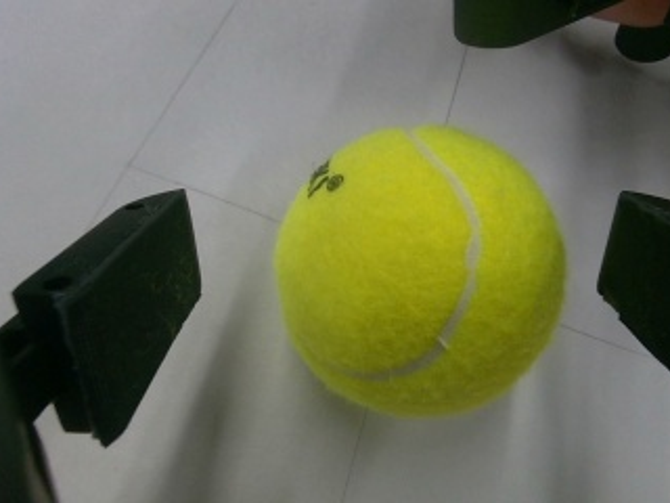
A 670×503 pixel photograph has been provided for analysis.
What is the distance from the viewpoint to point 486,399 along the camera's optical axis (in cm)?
8.9

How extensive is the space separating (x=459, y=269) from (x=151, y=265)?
0.169 feet

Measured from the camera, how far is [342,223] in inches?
3.34

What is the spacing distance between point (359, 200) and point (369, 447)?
0.073 metres

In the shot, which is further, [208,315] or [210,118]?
[210,118]

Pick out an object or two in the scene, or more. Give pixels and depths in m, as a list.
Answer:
- yellow tennis ball (419, 269): 0.078 m

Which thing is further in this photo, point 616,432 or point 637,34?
point 637,34

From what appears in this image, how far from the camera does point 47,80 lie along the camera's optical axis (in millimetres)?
154

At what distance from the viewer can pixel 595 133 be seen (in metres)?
0.186

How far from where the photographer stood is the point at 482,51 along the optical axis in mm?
196

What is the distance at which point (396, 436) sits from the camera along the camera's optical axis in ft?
0.409

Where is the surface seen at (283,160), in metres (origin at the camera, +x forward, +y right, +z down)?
(0.156, -0.017, -0.031)

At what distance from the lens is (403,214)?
3.16 inches

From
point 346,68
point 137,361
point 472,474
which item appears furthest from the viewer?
point 346,68

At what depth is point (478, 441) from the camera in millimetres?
127

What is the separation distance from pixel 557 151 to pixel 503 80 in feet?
0.130

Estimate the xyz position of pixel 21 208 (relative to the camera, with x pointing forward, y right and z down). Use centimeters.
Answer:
(13.5, -8.8, -1.2)

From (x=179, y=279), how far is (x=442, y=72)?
148 millimetres
